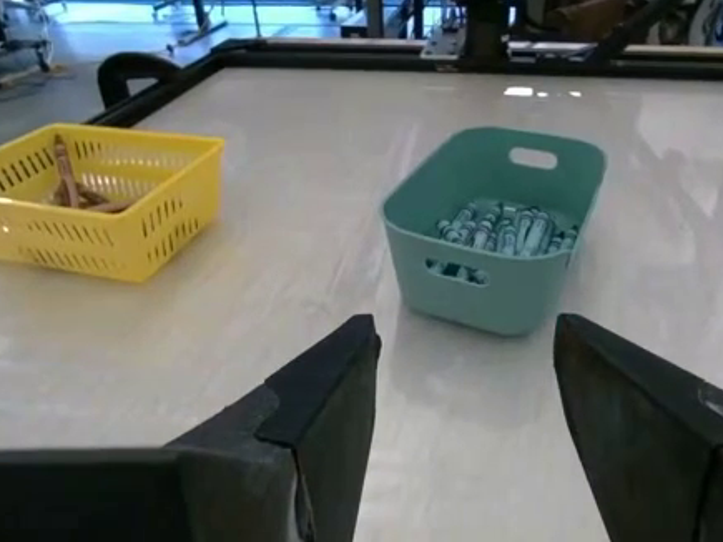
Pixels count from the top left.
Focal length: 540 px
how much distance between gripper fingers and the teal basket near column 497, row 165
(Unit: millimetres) Approx. 302mm
